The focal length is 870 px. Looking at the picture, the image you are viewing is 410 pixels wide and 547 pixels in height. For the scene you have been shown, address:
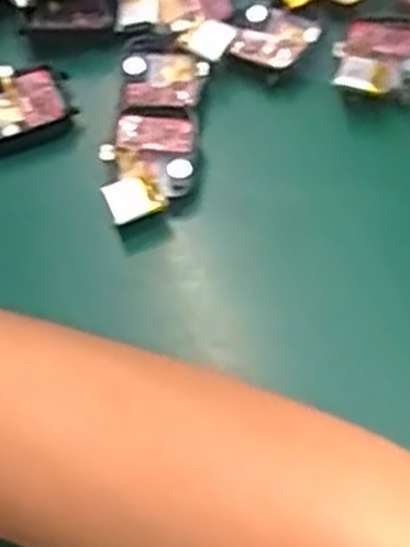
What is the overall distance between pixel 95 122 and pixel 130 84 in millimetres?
25

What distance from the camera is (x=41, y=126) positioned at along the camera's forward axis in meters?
0.39

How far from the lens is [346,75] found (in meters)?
0.38

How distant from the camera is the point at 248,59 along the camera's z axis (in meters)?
0.40

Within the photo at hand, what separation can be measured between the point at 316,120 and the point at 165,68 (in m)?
0.07

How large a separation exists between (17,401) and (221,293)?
0.15 metres

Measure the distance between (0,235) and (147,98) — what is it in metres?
0.10

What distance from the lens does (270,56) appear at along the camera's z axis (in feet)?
1.31

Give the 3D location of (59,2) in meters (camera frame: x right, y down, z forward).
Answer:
(-0.064, -0.118, 0.414)

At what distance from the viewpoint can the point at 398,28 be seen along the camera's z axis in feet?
1.30

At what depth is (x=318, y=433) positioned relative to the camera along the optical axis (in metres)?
0.22

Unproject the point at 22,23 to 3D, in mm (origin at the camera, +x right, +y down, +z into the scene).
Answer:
(-83, -112, 424)

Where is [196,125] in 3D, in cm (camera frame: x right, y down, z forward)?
(-0.3, -6.1, 38.1)

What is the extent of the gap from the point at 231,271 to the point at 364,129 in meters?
0.08

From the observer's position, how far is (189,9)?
0.42 m

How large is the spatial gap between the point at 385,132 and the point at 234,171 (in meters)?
0.07

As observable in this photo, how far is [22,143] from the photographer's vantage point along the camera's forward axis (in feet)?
1.30

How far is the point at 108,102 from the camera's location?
0.40 metres
